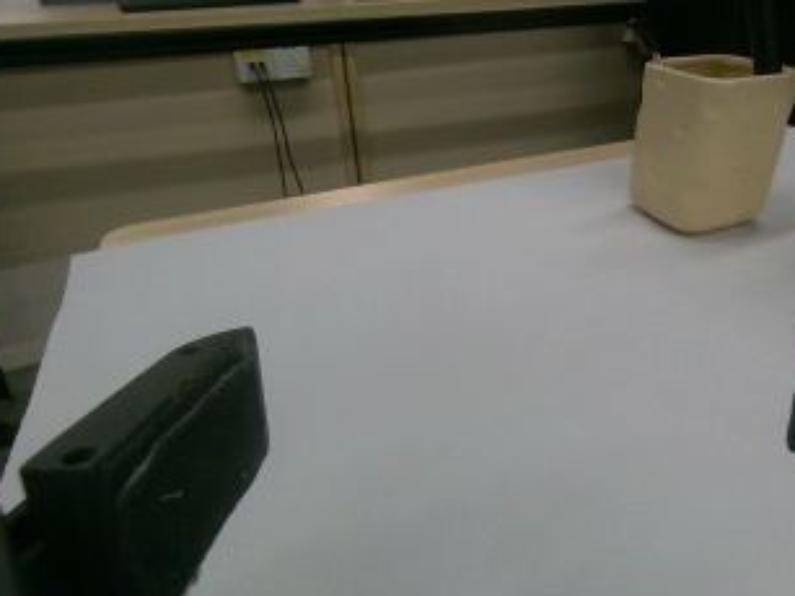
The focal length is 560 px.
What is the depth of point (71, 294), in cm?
35.9
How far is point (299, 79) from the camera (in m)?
1.389
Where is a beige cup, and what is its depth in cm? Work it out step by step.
Location: (716, 110)
Edges: (638, 133), (779, 155)
Span in pixels = √((779 - 638)² + (155 - 133)²) = 143 px
Physical span ≈ 9.6 cm
Distance = focal length · physical span / span in pixels = 560 · 9.6 / 143 = 37.6 cm
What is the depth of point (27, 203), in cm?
126.0
